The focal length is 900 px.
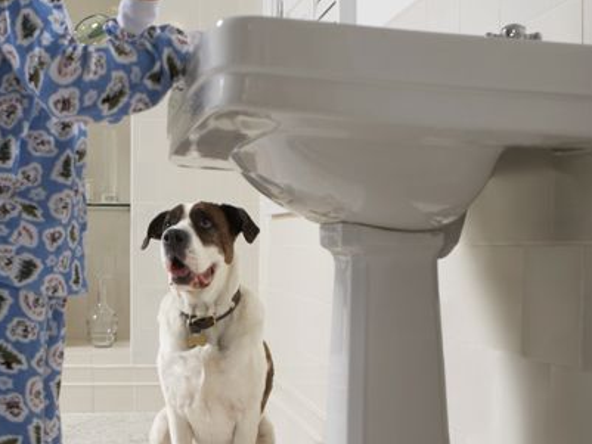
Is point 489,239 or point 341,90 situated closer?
point 341,90

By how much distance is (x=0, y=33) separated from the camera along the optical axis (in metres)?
0.96

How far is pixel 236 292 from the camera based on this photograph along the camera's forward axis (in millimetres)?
2066

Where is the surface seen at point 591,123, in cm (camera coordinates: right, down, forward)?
(31, -10, 100)

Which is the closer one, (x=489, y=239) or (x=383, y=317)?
(x=383, y=317)

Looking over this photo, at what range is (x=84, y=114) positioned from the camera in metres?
0.94

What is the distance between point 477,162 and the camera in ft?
3.63

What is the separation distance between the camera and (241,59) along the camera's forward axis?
84cm

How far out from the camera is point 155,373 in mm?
3254

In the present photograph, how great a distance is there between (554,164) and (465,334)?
1.28 feet

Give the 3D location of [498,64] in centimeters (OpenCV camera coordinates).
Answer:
(20, -16, 96)

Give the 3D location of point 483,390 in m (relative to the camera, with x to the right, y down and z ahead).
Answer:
(0.29, 0.27, 1.48)

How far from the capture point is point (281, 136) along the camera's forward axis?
96 centimetres

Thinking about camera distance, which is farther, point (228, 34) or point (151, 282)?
point (151, 282)

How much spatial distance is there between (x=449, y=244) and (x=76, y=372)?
228cm

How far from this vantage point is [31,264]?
41.7 inches

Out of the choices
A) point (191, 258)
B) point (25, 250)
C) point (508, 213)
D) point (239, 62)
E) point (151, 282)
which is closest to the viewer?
point (239, 62)

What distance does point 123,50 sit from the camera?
955 millimetres

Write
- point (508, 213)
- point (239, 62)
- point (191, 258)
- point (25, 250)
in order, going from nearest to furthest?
point (239, 62) → point (25, 250) → point (508, 213) → point (191, 258)

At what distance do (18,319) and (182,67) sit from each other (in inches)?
14.4

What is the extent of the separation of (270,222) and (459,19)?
5.36 feet

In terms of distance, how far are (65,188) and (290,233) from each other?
1.75m

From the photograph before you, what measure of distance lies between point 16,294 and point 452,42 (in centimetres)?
57
